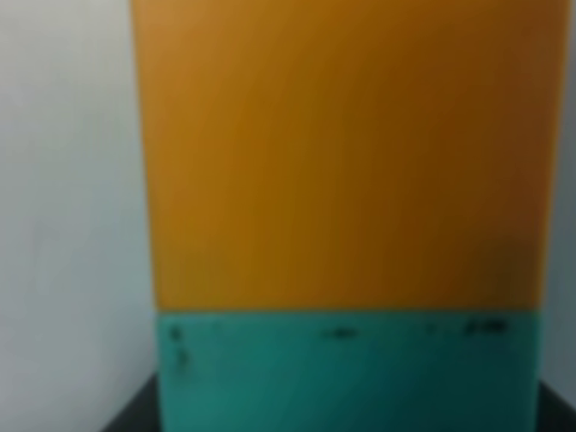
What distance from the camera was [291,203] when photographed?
0.079 meters

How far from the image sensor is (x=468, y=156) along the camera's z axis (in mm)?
77

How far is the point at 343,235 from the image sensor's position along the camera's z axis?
0.080m

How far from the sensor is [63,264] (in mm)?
104

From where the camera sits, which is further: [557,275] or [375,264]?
[557,275]

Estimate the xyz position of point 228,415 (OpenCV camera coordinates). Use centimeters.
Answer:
(-0.7, 2.3, 8.6)

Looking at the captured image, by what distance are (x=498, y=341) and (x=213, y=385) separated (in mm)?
33

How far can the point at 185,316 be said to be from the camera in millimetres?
82

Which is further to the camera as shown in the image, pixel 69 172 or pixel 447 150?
pixel 69 172

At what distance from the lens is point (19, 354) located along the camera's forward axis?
108mm

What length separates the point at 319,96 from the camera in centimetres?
7.5

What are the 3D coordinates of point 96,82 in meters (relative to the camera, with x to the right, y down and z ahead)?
(-0.025, -0.017, 0.096)

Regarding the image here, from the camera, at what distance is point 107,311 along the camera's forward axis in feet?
0.348

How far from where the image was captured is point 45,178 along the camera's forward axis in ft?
0.327

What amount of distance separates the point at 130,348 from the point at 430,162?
0.182ft

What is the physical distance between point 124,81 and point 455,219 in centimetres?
4.7

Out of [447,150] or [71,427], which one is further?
[71,427]

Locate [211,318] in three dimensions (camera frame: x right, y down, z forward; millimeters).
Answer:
(-9, 12, 83)

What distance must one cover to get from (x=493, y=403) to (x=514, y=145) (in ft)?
0.099
